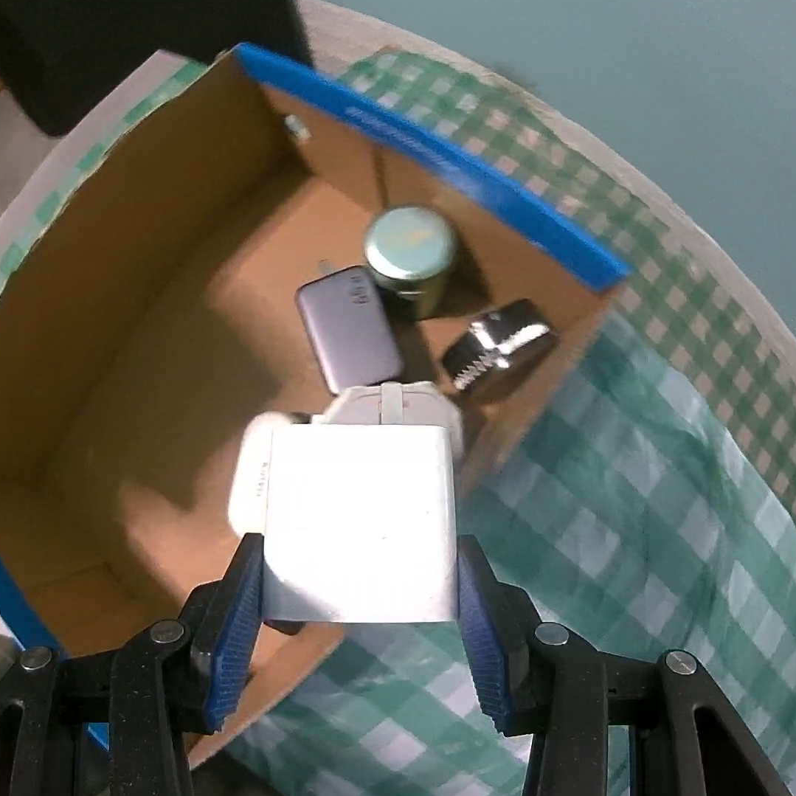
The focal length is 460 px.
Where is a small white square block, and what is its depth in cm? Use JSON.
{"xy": [360, 526], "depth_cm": 11.0}
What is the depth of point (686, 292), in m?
0.54
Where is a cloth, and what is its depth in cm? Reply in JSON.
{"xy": [634, 519], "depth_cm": 23.8}
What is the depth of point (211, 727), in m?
0.06
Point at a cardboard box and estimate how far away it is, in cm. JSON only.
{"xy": [139, 336], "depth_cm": 27.9}
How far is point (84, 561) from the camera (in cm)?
25.2
